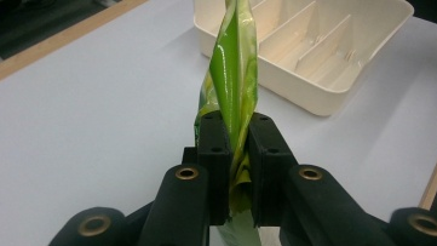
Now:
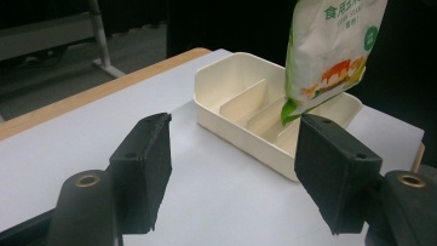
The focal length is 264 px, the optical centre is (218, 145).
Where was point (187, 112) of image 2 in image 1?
[188, 40]
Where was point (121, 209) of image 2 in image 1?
on the gripper
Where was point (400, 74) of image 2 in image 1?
out of view
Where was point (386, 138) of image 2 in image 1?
out of view
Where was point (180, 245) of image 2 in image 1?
hidden
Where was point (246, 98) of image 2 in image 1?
[258, 17]
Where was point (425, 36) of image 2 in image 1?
out of view
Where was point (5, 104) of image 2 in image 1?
[10, 54]
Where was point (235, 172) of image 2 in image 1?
hidden
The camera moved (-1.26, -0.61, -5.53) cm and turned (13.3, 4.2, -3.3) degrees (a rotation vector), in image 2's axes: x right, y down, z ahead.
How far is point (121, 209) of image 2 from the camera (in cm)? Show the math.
In image 1: it moves with the camera, so can't triangulate
Depth by eye ≈ 8.0 cm
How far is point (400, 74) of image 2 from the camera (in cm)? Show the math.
In image 1: out of view, so can't triangulate
Depth by eye ≈ 80.6 cm
